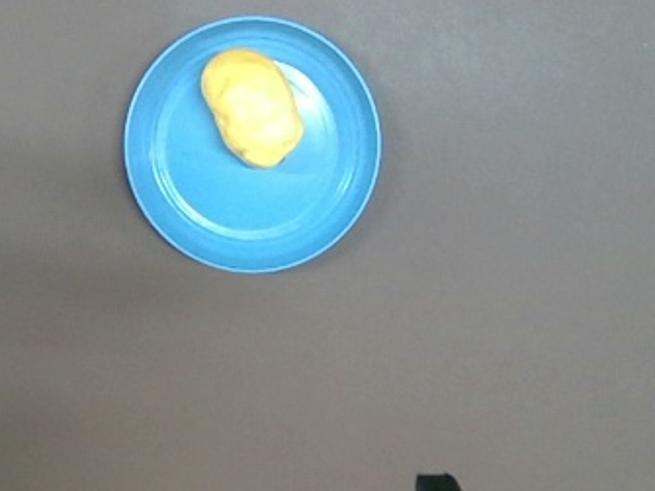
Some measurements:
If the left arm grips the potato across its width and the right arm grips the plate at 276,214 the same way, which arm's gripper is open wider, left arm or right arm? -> Right arm.
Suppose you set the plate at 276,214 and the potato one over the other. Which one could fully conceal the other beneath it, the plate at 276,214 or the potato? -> The plate.
